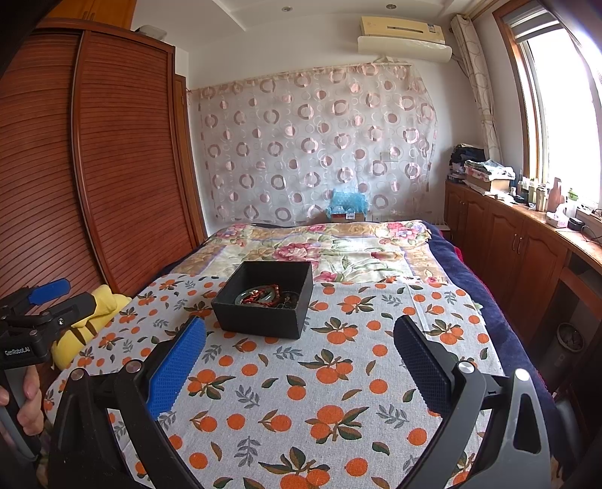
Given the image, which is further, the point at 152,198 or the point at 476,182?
the point at 476,182

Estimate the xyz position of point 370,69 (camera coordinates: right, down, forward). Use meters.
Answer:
(0.628, -1.640, 1.503)

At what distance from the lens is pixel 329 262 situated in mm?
1088

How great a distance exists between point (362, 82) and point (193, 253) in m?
1.94

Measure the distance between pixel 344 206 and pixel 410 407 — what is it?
1.97 metres

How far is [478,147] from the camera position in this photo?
1.44 metres

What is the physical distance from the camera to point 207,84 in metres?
1.77

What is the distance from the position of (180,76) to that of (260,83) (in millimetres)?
883

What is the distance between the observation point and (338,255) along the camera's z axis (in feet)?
3.79

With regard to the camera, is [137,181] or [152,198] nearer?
[137,181]

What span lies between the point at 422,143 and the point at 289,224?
1.51 metres

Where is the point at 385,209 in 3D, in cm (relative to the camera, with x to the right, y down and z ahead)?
(79.3, -40.9, 203.2)

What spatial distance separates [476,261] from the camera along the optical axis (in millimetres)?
1379

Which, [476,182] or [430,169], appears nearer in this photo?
[476,182]

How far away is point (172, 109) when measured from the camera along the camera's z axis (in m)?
1.06

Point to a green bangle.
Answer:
(260, 295)

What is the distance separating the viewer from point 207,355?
11.38 inches

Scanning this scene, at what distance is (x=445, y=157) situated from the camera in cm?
172.0
